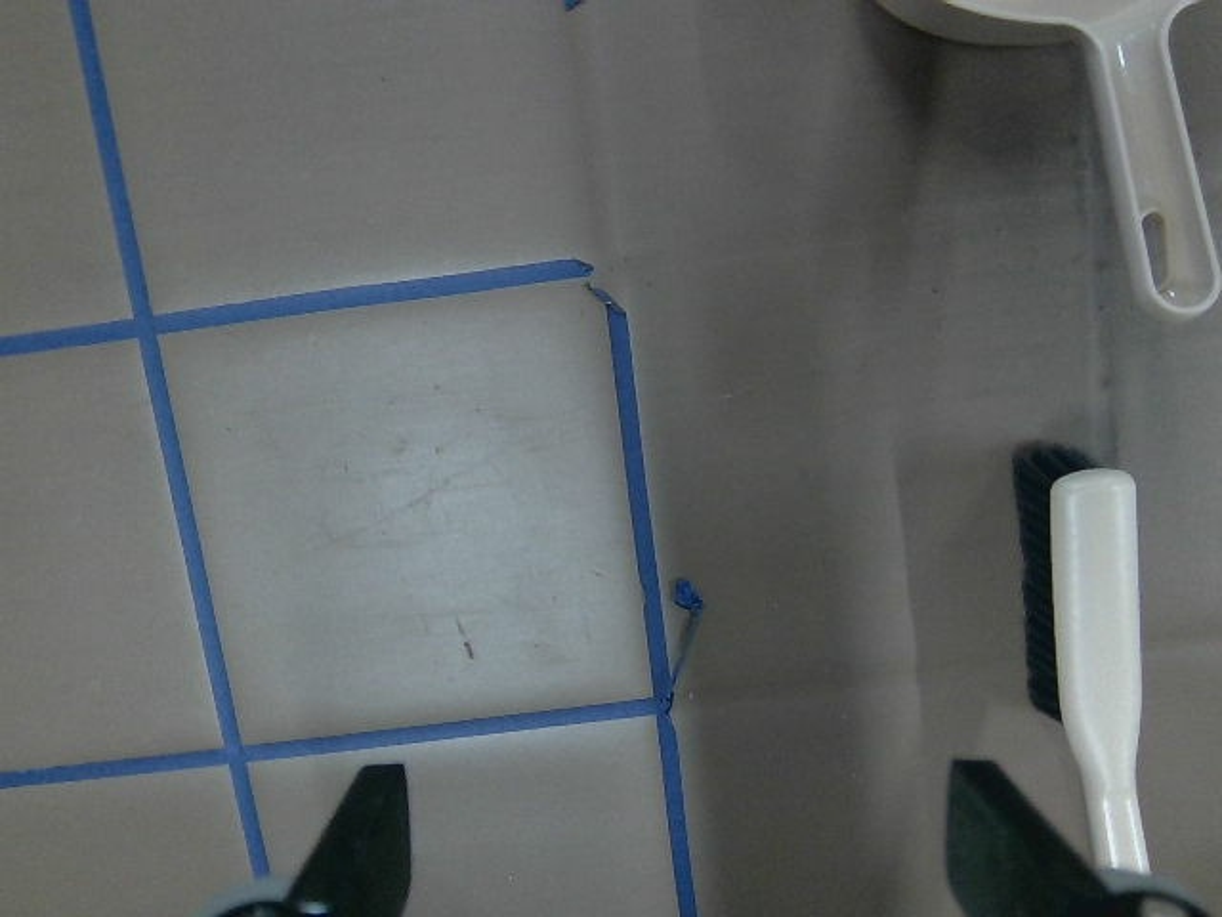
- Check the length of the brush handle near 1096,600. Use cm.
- It's about 20.1 cm long.
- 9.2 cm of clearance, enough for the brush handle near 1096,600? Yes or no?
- yes
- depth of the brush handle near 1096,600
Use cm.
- Depth: 41.8 cm.
